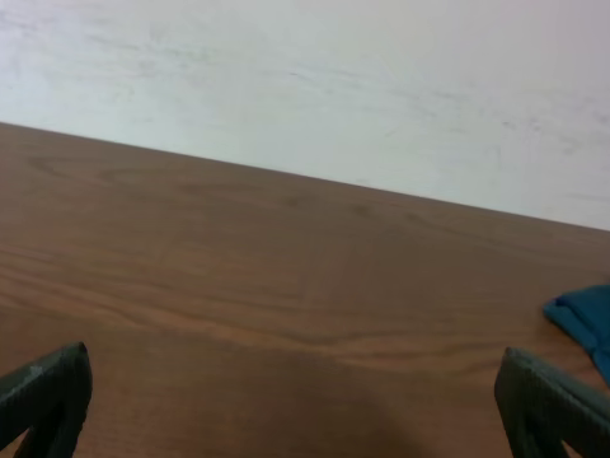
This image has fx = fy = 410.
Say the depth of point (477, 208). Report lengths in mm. 631
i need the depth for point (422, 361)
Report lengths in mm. 337
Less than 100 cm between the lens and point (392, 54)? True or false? true
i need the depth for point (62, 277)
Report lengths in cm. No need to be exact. 34
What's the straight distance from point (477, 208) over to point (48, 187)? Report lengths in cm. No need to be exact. 58
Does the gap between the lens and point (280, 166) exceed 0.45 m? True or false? true
